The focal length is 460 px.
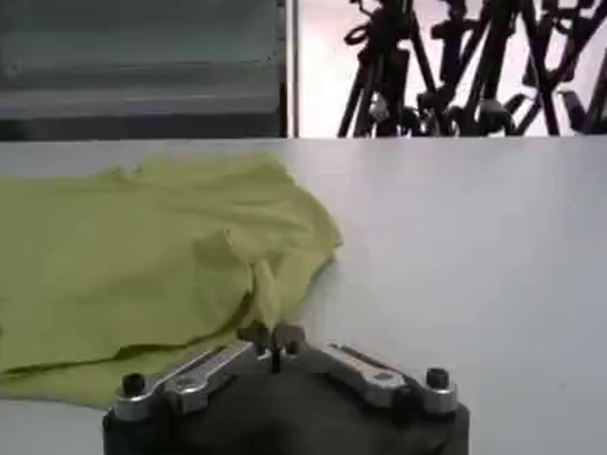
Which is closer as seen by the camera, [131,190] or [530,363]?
[530,363]

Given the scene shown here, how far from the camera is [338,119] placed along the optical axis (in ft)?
4.793

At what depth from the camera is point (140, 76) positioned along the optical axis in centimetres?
123.0

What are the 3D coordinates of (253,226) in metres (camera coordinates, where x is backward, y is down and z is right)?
(-0.375, 0.000, -0.042)

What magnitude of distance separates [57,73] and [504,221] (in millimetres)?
1336

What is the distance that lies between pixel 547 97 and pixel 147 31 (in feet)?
3.564

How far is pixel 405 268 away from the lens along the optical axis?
1.118ft

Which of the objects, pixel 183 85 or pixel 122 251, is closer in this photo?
pixel 122 251

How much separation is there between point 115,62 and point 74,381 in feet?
4.350

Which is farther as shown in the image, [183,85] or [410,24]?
[183,85]

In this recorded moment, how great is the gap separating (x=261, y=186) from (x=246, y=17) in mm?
1016

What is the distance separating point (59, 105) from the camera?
1036mm

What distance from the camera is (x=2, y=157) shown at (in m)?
0.550

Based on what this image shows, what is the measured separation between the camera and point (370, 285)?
323 mm

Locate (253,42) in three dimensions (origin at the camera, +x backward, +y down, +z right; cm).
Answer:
(-131.8, -52.6, -14.6)

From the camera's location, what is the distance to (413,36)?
111.8cm

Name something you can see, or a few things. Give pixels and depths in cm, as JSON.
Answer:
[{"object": "T-shirt", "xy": [60, 251], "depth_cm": 34.5}]

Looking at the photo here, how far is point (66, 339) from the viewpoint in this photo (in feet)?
0.844
